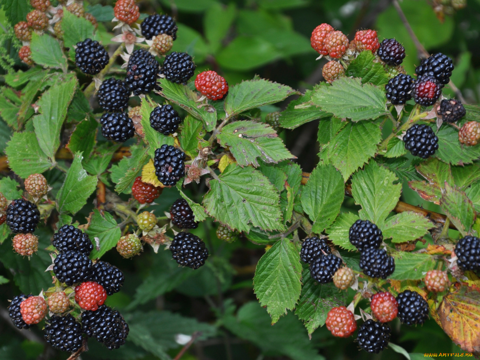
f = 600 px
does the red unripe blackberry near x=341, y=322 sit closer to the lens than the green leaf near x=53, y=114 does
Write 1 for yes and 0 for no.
1
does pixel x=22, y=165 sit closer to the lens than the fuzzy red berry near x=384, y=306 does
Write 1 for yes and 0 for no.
0
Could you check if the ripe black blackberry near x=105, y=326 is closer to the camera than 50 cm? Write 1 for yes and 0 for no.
1
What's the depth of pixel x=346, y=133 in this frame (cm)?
29
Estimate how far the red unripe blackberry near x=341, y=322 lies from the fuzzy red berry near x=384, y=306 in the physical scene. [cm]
2
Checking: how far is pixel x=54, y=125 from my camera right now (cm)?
31
